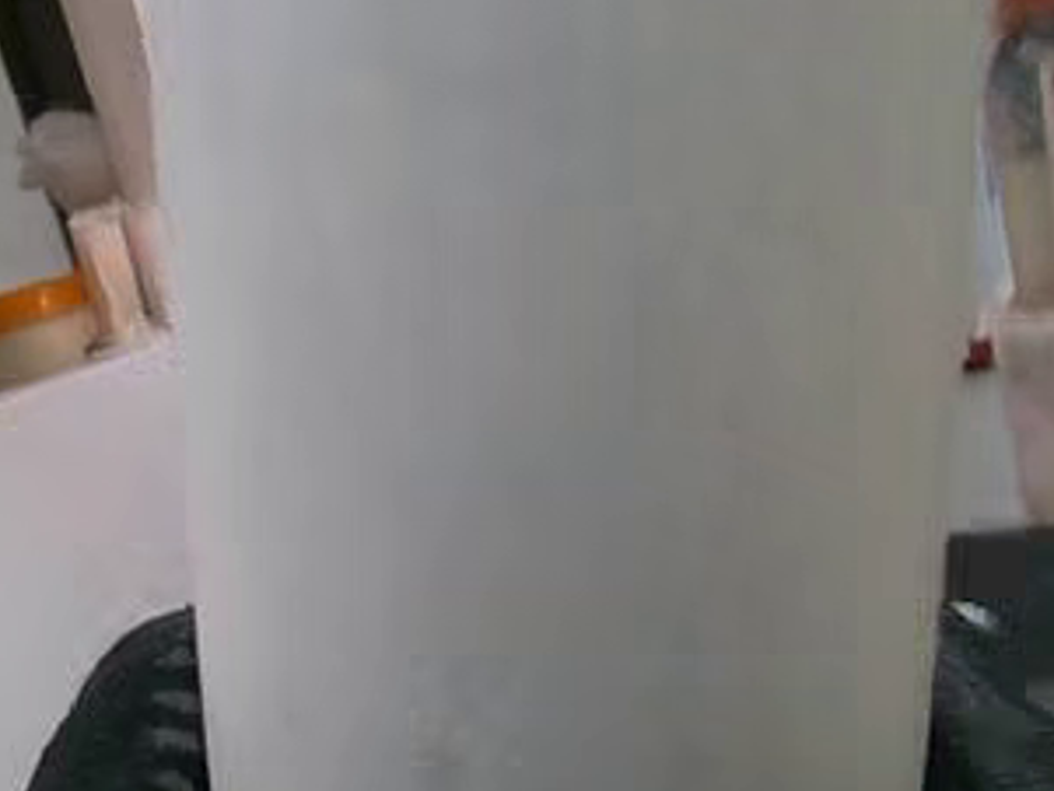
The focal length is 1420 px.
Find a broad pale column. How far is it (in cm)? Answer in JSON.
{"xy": [569, 64], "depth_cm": 5.2}
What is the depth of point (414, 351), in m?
0.06
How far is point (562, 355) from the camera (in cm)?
5.4
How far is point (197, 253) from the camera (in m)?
0.06
